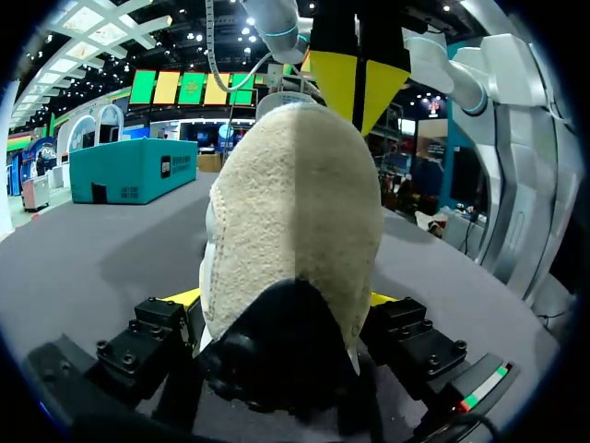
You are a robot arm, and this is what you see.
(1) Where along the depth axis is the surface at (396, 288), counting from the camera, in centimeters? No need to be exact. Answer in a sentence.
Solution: From the viewpoint of this photo, the surface at (396, 288) is 17 cm away.
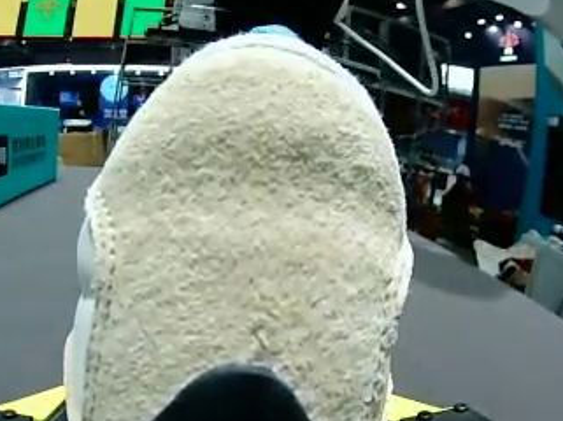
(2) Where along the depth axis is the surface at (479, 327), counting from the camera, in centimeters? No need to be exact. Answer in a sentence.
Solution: From the viewpoint of this photo, the surface at (479, 327) is 25 cm away.
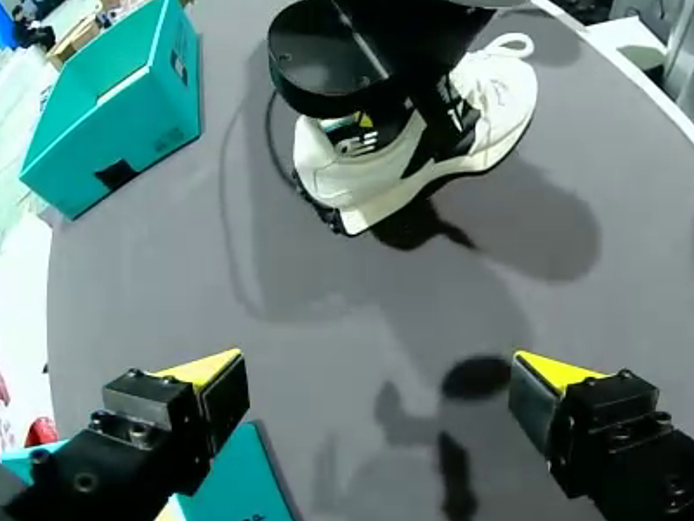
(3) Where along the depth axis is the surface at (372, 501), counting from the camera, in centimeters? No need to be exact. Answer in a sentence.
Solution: From the viewpoint of this photo, the surface at (372, 501) is 27 cm away.
